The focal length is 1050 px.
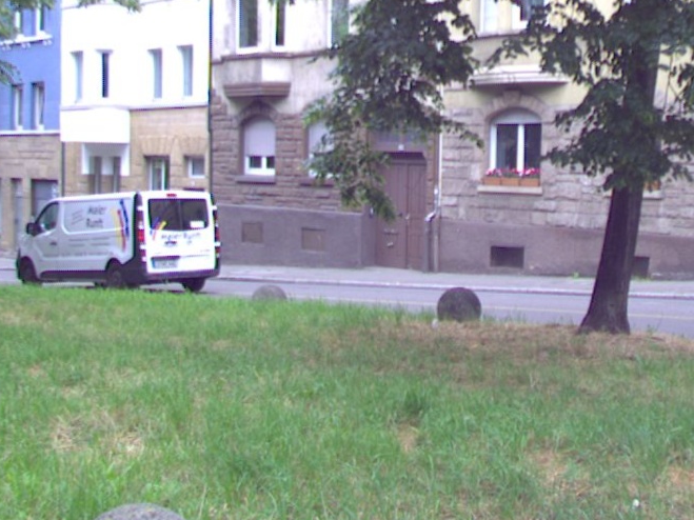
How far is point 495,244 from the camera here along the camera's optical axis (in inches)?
892

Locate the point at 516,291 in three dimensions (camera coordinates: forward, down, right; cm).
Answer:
(1924, 56, 315)

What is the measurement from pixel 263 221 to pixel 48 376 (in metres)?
20.6

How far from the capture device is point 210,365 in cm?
794

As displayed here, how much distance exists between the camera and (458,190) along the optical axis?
23436 mm

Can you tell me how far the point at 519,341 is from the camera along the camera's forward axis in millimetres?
8696

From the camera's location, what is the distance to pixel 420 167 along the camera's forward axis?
2487 centimetres

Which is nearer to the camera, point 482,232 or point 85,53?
point 482,232

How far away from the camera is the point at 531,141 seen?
2586cm

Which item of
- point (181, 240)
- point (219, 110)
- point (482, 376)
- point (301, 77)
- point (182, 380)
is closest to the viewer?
point (482, 376)

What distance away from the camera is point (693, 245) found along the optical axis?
750 inches

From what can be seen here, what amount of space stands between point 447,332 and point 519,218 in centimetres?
1278

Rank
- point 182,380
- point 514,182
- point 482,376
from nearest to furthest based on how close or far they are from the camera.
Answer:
point 482,376 → point 182,380 → point 514,182

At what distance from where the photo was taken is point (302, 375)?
23.9 ft

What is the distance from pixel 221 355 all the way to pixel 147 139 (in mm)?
25289

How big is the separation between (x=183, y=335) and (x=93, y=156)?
2617 centimetres

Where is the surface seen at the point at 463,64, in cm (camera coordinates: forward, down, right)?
(824, -150, 94)

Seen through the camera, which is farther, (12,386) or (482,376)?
(12,386)

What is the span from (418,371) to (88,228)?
14401 mm

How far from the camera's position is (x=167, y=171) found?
34377 mm

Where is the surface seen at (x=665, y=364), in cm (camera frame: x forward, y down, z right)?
(716, 71, 221)

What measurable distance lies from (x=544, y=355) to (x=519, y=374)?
965 mm

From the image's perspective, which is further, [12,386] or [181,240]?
[181,240]
